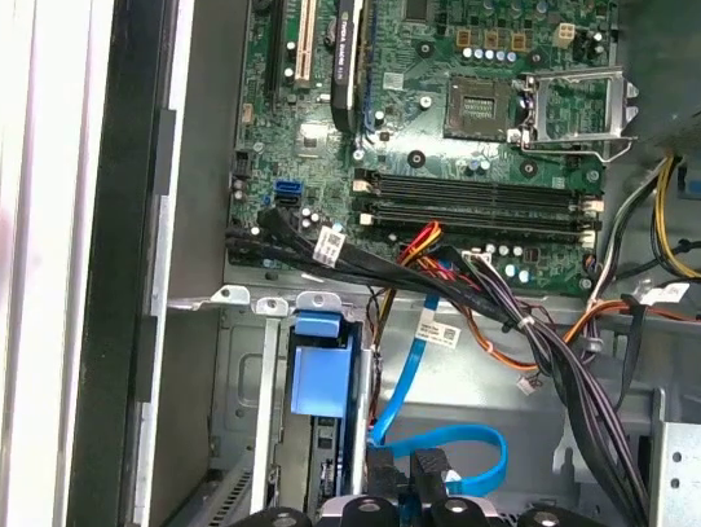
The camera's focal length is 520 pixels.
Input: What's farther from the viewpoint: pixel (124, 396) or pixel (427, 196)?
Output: pixel (427, 196)
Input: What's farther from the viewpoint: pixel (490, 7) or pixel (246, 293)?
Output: pixel (490, 7)
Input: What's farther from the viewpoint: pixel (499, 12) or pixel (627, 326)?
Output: pixel (499, 12)
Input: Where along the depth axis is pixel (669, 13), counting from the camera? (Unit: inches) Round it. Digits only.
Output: 11
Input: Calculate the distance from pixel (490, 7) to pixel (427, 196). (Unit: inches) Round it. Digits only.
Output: 5
